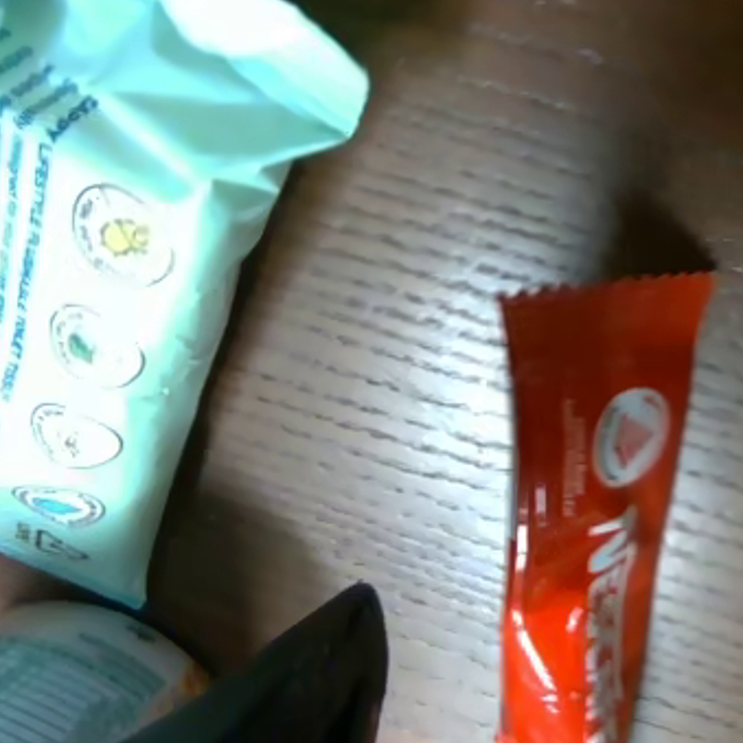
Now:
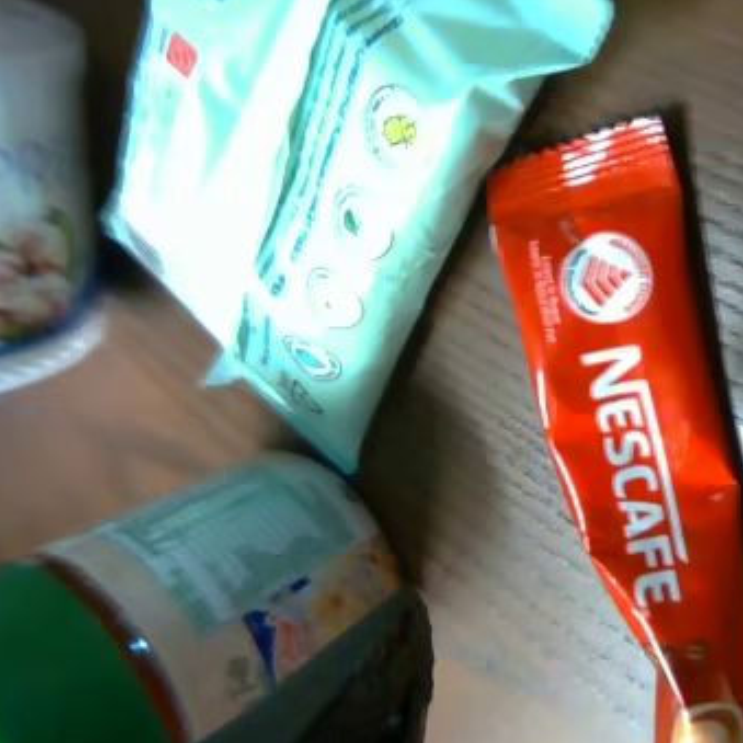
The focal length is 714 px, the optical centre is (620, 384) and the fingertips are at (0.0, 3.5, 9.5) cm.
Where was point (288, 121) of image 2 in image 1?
out of view
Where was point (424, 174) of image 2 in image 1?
[170, 283]
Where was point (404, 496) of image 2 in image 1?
[217, 616]
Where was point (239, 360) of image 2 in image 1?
out of view
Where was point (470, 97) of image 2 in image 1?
[213, 191]
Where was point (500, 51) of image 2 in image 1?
[242, 133]
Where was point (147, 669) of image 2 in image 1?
out of view
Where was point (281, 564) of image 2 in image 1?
out of view
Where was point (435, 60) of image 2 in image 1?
[154, 150]
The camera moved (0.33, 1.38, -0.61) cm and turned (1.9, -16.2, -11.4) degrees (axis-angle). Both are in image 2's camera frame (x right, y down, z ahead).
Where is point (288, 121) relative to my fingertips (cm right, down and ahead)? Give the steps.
Match in image 1: out of view, so can't triangulate
Depth ≈ 11.1 cm
Right of the camera = (x - centre x) · depth / focal length = (288 - 620) · 11.1 / 714 = -5.2 cm
Down from the camera = (y - centre y) · depth / focal length = (121 - 384) · 11.1 / 714 = -4.1 cm
From the fingertips = (right, down, depth) - fingertips = (-5.2, -4.1, 11.1) - (0.0, 3.5, 9.5) = (-5.2, -7.6, 1.6) cm
Would the fingertips close on that exact spot? no
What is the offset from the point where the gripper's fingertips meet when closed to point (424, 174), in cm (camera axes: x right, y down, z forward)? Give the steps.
Match in image 1: (170, 283)
Lens distortion: small
Corrected for the turn = (170, 283) rotated by (-1.9, 16.2, 11.4) degrees = (437, 260)
Disparity in y = 260 - 174 = 86 px
Pixels from centre = 260 - 384 = -124 px
Depth = (focal length · move down - pixels from centre · move ahead) / disparity = (714 · 1.38 - (-124) · (-0.61)) / 86 = (985.32 - 75.64) / 86 = 909.68 / 86 = 10.6 cm
Right of the camera = (x - centre x) · depth / focal length = (424 - 620) · 10.6 / 714 = -2.9 cm
Down from the camera = (y - centre y) · depth / focal length = (174 - 384) · 10.6 / 714 = -3.1 cm
From the fingertips = (right, down, depth) - fingertips = (-2.9, -3.1, 10.6) - (0.0, 3.5, 9.5) = (-2.9, -6.6, 1.1) cm
Would the fingertips close on that exact spot? no
